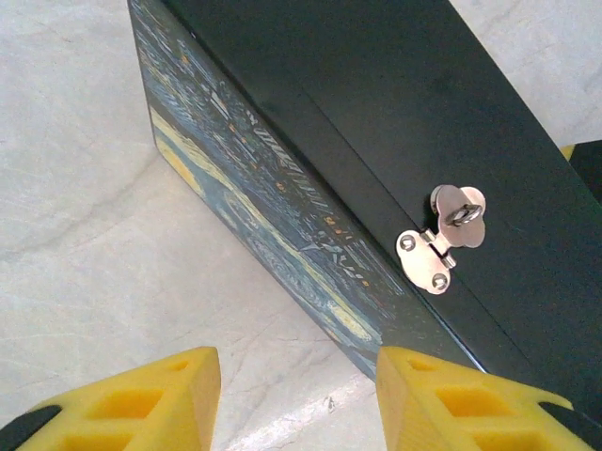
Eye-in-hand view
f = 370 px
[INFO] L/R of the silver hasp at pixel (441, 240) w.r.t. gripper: right
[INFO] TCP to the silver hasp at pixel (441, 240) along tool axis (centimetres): 3
